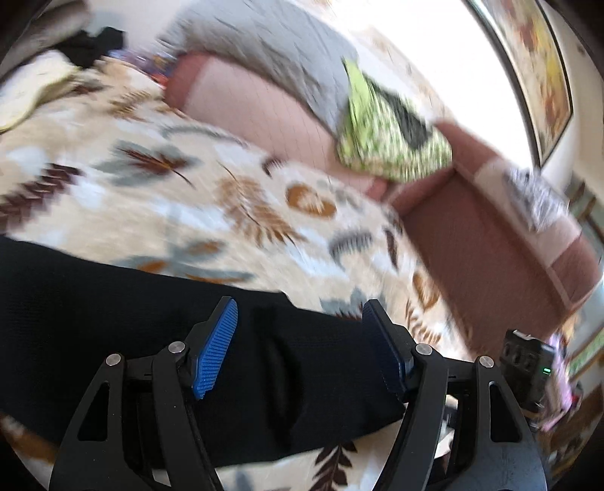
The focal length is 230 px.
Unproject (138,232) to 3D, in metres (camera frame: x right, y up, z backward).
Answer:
(-0.154, 0.014, -0.186)

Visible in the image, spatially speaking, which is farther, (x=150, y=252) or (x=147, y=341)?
(x=150, y=252)

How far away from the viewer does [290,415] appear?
0.468ft

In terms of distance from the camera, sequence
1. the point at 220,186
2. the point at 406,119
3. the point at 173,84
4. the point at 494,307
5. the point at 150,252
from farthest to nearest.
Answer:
the point at 406,119
the point at 494,307
the point at 173,84
the point at 220,186
the point at 150,252

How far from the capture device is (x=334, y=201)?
55.9 centimetres

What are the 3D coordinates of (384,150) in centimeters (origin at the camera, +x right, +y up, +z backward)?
(24.1, 27.5, -58.5)

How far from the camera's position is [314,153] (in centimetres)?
62.6

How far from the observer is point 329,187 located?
0.615 meters

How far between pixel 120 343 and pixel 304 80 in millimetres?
639

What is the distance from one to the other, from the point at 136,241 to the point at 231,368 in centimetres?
14.2

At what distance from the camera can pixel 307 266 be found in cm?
32.3

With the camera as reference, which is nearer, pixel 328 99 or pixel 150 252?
pixel 150 252

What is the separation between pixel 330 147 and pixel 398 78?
1.761 ft

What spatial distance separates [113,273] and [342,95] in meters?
0.650

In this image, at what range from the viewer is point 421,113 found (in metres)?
0.843

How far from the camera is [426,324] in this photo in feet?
1.381

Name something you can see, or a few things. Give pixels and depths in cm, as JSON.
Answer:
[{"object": "grey cover", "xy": [272, 48], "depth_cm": 41.5}, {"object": "green patterned cloth", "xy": [393, 132], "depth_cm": 57.9}, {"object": "leaf-patterned blanket", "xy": [188, 196], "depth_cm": 26.3}, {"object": "pink headboard", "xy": [490, 244], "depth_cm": 56.9}, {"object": "black pants", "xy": [158, 332], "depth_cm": 13.5}]

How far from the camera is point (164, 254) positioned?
0.631ft
